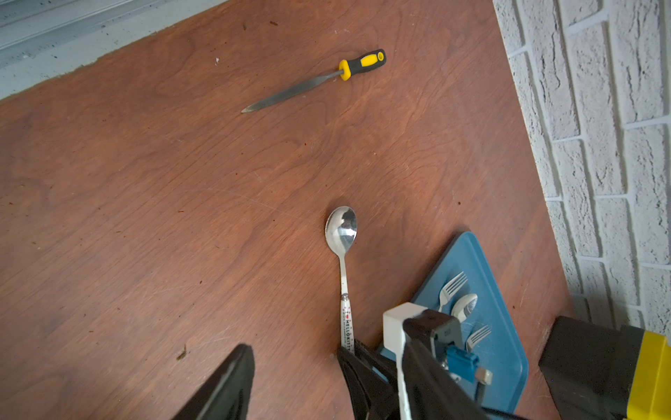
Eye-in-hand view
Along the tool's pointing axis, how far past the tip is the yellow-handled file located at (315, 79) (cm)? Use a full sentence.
Along where the gripper points, the separation between its tips and the yellow-handled file located at (315, 79) is 20.9 centimetres.
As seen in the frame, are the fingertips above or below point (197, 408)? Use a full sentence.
In the frame, the fingertips are above point (197, 408).
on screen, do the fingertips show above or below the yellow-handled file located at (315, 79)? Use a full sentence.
In the shot, the fingertips are below the yellow-handled file located at (315, 79).
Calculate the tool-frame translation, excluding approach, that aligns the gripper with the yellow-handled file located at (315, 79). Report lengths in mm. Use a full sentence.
Aligning the claw with the yellow-handled file located at (315, 79) in gripper coordinates takes 16 millimetres left and 95 millimetres up.
